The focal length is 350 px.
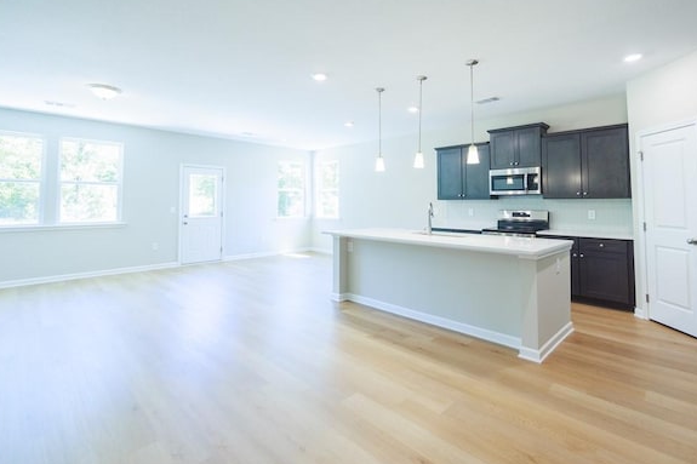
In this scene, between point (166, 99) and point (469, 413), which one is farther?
point (166, 99)

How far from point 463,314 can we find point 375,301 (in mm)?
1196

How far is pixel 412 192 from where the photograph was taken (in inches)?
278

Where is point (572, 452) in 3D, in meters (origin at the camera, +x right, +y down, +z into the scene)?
(1.14, 1.12, 1.70)

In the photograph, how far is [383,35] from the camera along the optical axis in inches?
120

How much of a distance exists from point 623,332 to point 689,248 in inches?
39.7

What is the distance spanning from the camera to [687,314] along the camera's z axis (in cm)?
329

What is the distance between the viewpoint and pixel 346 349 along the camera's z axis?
3021 mm

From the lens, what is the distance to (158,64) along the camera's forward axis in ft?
12.3

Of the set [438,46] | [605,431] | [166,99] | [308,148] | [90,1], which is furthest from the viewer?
[308,148]

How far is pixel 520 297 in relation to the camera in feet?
9.72

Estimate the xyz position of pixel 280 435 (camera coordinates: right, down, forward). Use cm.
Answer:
(-37, 112, 187)

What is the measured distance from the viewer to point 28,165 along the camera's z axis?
18.2 ft

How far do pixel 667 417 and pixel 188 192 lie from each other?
7.68m

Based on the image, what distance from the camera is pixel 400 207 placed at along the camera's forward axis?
7311 mm

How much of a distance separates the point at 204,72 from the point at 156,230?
4.03m

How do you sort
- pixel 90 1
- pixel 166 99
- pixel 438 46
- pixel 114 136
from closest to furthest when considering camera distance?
pixel 90 1
pixel 438 46
pixel 166 99
pixel 114 136

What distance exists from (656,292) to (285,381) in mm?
3981

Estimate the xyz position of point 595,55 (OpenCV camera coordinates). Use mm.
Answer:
(2416, -1723, 3397)

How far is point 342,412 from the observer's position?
6.82 ft

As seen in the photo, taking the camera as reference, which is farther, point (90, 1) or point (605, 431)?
point (90, 1)

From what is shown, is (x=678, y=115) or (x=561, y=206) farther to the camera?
(x=561, y=206)

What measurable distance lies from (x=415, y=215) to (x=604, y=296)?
353 centimetres
